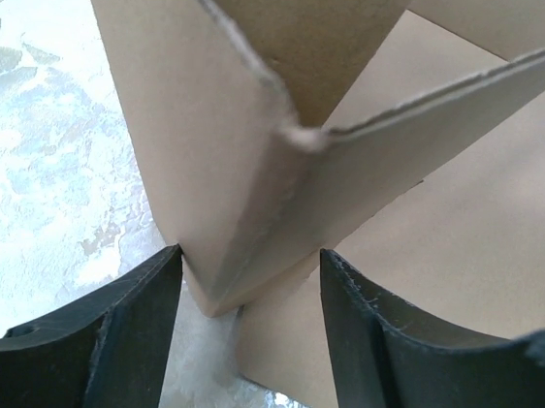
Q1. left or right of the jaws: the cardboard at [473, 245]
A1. right

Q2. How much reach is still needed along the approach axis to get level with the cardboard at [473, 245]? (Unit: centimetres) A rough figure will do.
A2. 6 centimetres

